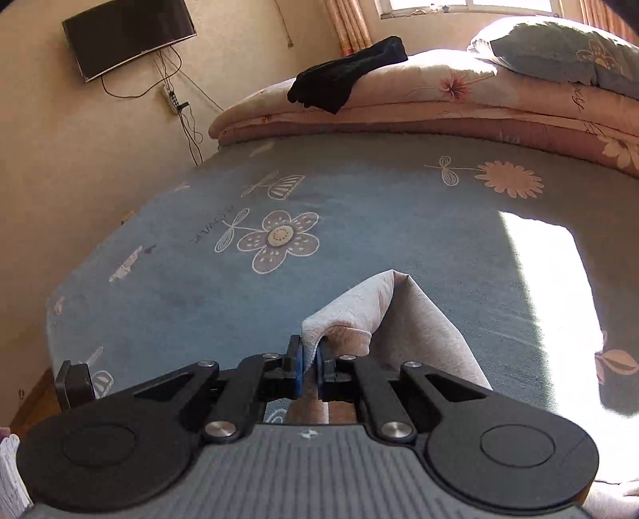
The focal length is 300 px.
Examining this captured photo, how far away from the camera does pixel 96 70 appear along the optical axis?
912 millimetres

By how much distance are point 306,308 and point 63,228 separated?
1.510m

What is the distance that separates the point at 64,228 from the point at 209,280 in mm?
1296

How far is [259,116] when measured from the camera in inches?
39.38

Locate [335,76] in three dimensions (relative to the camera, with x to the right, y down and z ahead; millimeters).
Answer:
(71, -559, 700)

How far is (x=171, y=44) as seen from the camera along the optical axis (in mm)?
1176

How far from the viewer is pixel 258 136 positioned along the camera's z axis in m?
1.065

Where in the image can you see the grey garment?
(399, 315)

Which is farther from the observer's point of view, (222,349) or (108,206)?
(108,206)

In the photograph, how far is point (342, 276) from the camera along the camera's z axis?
1.434 feet

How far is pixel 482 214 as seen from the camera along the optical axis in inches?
17.11

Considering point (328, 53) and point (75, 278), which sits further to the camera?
point (328, 53)

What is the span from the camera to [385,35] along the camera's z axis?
1.716 metres

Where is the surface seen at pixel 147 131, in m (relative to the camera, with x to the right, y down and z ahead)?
(-0.924, -0.814, 1.360)

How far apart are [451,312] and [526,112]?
0.579 m

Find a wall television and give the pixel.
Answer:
[127, 36]

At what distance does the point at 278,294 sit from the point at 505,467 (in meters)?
0.423

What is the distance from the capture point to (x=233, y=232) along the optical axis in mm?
619
